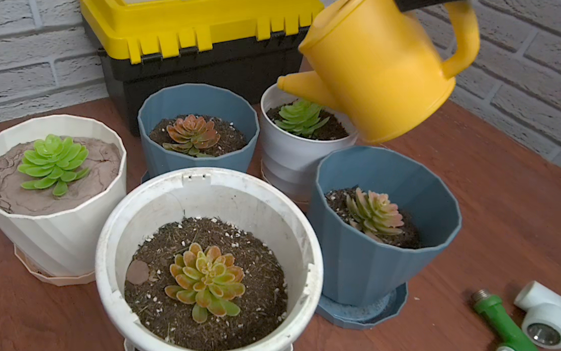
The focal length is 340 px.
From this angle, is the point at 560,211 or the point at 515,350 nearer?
the point at 515,350

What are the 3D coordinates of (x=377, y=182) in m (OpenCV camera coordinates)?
(0.109, 0.011, 0.426)

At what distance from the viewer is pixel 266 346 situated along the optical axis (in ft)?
0.649

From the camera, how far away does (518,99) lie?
2.533ft

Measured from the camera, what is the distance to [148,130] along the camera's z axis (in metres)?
0.397

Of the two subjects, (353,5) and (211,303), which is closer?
(211,303)

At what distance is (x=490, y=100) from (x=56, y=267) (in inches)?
33.29

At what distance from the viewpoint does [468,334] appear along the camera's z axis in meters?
0.407

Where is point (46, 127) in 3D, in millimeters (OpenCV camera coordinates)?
(-252, -49, 337)

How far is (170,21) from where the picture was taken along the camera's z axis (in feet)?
1.532

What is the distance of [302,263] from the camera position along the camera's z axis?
0.868 ft

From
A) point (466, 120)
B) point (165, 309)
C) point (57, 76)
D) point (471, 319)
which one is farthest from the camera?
point (466, 120)

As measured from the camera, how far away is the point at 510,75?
0.771 metres

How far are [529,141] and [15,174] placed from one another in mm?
878

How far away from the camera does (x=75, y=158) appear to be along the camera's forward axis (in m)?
0.305

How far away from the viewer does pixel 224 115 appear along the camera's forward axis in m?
0.446

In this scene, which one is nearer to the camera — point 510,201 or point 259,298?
point 259,298

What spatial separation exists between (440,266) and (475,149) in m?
0.291

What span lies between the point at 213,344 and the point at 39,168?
8.65 inches

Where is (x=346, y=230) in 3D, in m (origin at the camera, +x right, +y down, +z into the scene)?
(0.056, 0.047, 0.311)

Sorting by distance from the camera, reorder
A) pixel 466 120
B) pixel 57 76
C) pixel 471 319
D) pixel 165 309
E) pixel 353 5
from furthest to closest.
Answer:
1. pixel 466 120
2. pixel 57 76
3. pixel 471 319
4. pixel 353 5
5. pixel 165 309

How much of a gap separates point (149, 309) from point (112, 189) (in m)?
0.112

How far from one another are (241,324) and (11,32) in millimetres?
552
